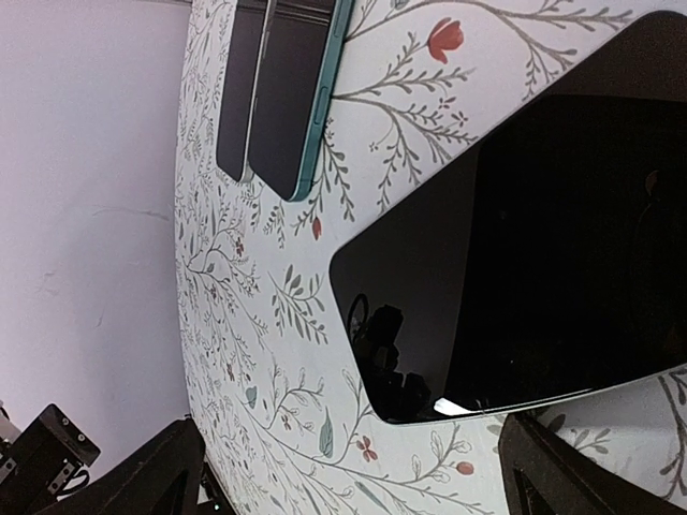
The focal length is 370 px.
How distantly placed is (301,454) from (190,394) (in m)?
0.380

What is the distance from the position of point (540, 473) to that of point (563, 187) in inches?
2.71

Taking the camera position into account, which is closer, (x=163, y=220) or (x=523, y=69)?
(x=523, y=69)

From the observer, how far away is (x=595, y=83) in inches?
2.48

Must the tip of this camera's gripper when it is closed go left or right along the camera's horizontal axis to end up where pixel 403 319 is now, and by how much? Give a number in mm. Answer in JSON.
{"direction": "right", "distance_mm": 18}

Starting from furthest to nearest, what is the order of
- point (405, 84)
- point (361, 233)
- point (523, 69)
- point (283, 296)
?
point (283, 296)
point (361, 233)
point (405, 84)
point (523, 69)

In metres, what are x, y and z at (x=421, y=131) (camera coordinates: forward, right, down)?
(0.116, 0.025, -0.042)

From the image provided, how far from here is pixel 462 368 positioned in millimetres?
101

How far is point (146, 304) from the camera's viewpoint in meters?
0.529

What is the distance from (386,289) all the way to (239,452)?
11.96 inches

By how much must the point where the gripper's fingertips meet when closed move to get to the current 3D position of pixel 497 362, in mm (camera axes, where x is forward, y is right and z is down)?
(-3, 40, -23)

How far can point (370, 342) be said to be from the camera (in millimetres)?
137

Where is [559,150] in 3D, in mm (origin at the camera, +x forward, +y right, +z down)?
(73, 50, -24)

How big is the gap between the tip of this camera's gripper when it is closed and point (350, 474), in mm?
97

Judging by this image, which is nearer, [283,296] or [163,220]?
[283,296]

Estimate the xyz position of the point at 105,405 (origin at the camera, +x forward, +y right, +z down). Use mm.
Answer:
(505, -415, 259)

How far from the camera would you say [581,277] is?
0.233ft

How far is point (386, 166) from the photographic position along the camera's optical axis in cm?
13.1

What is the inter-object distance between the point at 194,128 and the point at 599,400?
0.403 m

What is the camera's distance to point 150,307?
53.5 cm

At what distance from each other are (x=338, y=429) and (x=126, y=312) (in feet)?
1.591

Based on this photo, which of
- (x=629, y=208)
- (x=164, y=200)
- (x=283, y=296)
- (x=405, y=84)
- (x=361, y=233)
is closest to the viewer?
(x=629, y=208)

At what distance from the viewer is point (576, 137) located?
0.225ft

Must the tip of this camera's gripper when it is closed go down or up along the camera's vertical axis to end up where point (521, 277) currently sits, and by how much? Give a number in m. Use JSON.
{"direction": "up", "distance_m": 0.047}

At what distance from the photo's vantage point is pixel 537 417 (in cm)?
8.8

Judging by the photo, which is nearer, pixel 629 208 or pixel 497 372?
pixel 629 208

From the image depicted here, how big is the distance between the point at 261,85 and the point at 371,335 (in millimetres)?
153
